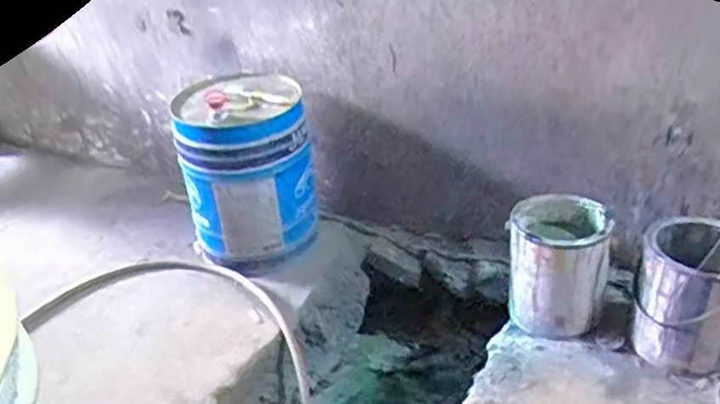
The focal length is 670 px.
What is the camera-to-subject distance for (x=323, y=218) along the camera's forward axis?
5.175ft

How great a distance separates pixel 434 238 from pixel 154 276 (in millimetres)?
611

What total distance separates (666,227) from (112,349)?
99.8cm

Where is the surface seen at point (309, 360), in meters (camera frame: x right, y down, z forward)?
(-0.104, 0.327, 1.386)

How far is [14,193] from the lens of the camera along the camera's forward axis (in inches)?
67.09

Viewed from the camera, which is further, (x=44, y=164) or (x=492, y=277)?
(x=44, y=164)

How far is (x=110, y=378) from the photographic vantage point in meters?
1.18

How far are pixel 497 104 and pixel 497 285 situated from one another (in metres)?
0.39

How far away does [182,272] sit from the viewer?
1450 mm

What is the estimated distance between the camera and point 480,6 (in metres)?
1.19

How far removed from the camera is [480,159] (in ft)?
4.33

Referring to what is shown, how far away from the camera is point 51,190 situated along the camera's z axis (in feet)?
5.72

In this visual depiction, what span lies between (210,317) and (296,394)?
231 mm

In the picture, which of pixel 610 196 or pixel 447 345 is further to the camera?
pixel 447 345

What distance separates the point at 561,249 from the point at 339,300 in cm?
50.9

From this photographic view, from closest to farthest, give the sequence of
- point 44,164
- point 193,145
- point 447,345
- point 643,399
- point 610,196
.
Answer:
point 643,399 < point 610,196 < point 193,145 < point 447,345 < point 44,164

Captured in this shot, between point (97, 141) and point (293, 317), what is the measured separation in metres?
0.93

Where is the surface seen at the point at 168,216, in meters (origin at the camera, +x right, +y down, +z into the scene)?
(-0.466, 0.034, 1.635)

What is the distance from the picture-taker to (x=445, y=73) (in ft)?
4.21

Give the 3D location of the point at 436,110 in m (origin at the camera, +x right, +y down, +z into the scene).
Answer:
(0.153, -0.182, 1.337)

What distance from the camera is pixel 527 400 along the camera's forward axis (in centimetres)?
105.0

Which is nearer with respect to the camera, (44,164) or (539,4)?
(539,4)

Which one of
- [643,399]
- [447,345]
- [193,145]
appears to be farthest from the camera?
[447,345]
